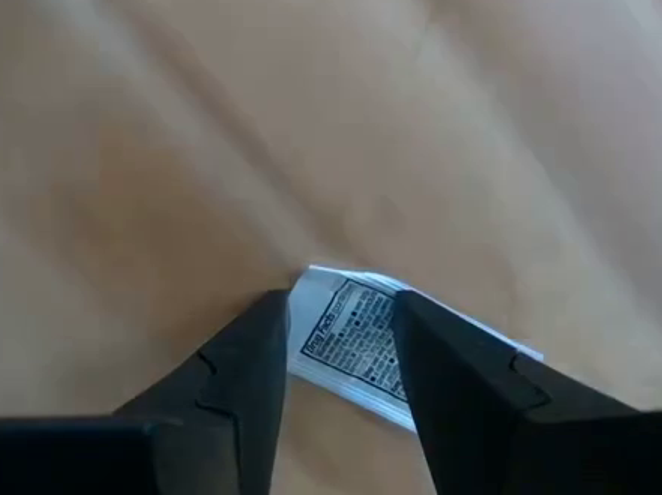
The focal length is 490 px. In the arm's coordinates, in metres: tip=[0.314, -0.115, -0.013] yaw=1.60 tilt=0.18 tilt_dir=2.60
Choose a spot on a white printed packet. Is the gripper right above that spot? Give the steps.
White printed packet: at (353, 336)
Spot straight below the gripper: (346, 306)
Gap right in the image ≈ 0.001 m
Gap up in the image ≈ -0.006 m
Image right, in the arm's axes = (cos(yaw), sin(yaw)) = (cos(1.60), sin(1.60)) = (-0.029, 1.000)
Image up, in the arm's axes = (-sin(yaw), cos(yaw)) = (-1.000, -0.029)
Move = gap right * image right + gap up * image up = 0.001 * (-0.029, 1.000) + (-0.006) * (-1.000, -0.029) = (0.006, 0.001) m
New position = tip + move = (0.314, -0.115) + (0.006, 0.001) = (0.320, -0.114) m
Distance to move = sqrt(0.006^2 + 0.001^2) = 0.006 m
Lined up (within 0.02 m)? 0.006 < 0.02, so yes
